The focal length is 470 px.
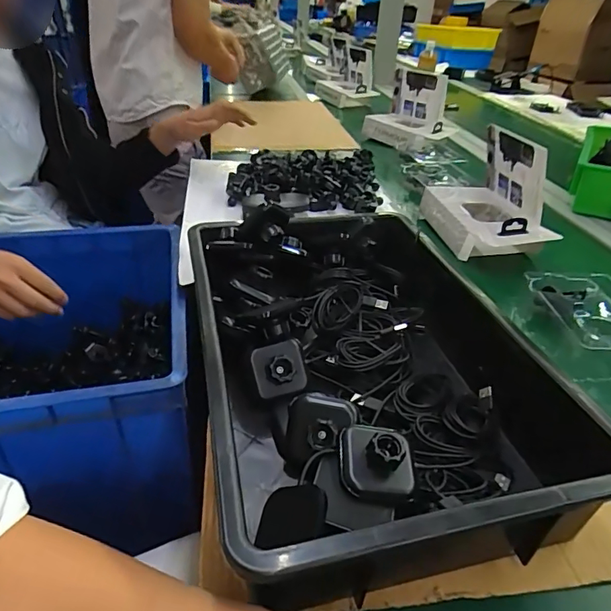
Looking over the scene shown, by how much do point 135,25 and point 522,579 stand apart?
1.296m

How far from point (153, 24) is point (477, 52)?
2012mm

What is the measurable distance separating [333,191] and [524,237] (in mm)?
328

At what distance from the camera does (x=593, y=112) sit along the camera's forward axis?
160.3 centimetres

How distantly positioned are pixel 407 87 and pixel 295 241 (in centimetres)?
94.9

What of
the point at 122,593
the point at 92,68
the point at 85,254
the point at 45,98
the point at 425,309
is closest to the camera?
the point at 122,593

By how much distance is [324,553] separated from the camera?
0.244 metres

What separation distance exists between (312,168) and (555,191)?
1.634 feet

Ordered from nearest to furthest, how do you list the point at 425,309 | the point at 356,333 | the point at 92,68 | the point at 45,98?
the point at 356,333
the point at 425,309
the point at 45,98
the point at 92,68

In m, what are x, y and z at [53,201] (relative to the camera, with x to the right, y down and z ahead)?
(-0.589, -0.243, 1.095)

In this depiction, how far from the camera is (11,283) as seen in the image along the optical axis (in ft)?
2.072

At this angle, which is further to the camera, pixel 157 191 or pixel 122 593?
pixel 157 191

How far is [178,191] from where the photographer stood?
1327 millimetres

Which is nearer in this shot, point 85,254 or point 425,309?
point 425,309

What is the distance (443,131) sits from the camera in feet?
3.957

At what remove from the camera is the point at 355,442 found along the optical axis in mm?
366

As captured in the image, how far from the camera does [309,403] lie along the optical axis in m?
0.388

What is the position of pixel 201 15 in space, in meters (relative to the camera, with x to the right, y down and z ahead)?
(-0.255, -0.713, 1.150)

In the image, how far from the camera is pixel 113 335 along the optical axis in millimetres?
870

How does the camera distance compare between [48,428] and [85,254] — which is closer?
[48,428]

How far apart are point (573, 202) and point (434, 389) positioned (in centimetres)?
66.7

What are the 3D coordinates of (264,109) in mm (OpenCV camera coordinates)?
(-138, -663, 1585)

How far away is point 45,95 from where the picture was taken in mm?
1022
